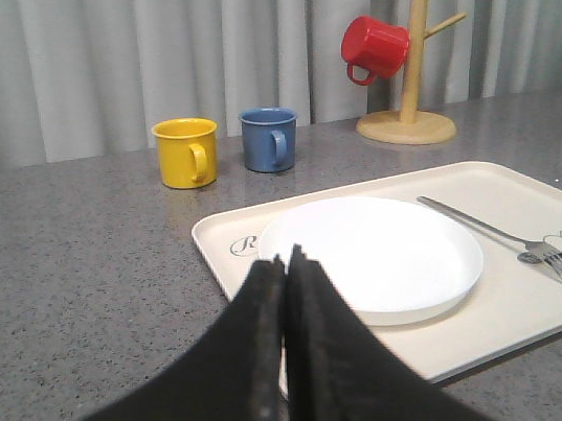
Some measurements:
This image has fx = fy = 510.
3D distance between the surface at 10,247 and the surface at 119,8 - 36.3 centimetres
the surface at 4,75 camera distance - 67.2 centimetres
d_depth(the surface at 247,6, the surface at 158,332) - 36.5 centimetres
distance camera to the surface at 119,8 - 69.0 centimetres
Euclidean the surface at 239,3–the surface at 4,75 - 33.0 centimetres
